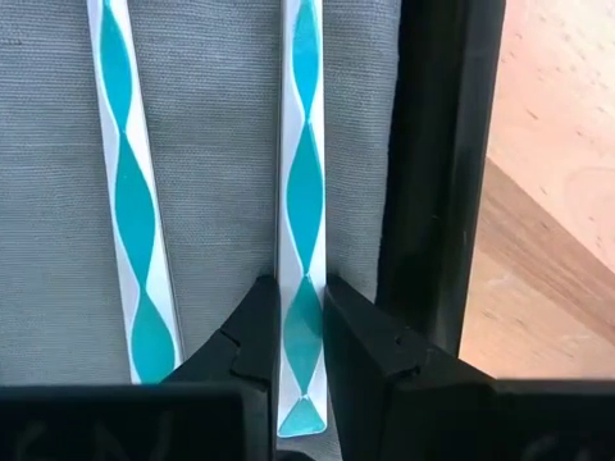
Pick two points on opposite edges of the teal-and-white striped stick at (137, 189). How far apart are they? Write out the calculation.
Real span: about 1.0 cm
Edge pixels: (109, 193), (153, 187)
Span in the image = sqrt((153 - 109)^2 + (193 - 187)^2) = 44 px
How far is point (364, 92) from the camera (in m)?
0.097
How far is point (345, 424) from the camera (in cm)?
8.2
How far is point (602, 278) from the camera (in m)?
0.130
